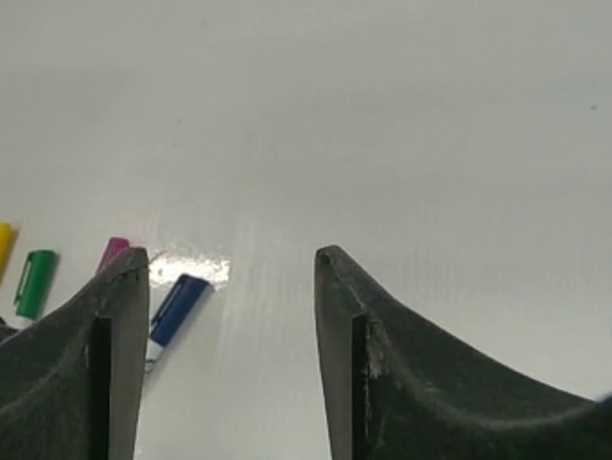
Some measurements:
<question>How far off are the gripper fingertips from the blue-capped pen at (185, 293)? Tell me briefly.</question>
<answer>About 0.227 meters from the blue-capped pen at (185, 293).</answer>
